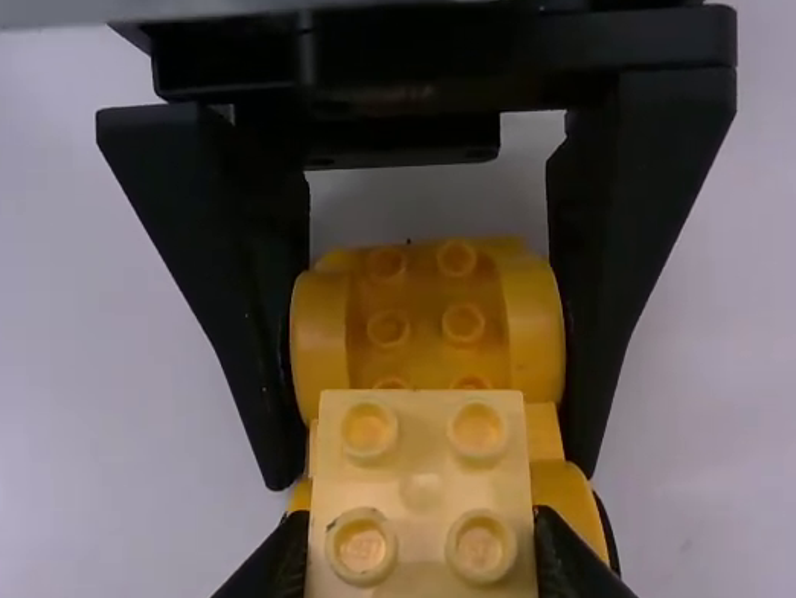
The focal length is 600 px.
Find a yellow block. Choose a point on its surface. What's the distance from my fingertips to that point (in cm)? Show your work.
Where the fingertips would meet: at (422, 542), depth ≈ 9.5 cm
Yellow block: at (421, 591), depth ≈ 7.9 cm
Forward = object depth - fingertip depth = 7.9 - 9.5 = -1.6 cm
Right of the fingertips ≈ 0.0 cm
Down from the fingertips ≈ 0.1 cm
Straight-line distance = sqrt(forward^2 + right^2 + down^2) = sqrt((-1.6)^2 + 0.0^2 + 0.1^2) = 1.6 cm
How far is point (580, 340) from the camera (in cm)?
11.0
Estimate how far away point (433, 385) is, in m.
0.114
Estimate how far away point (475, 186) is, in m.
0.171
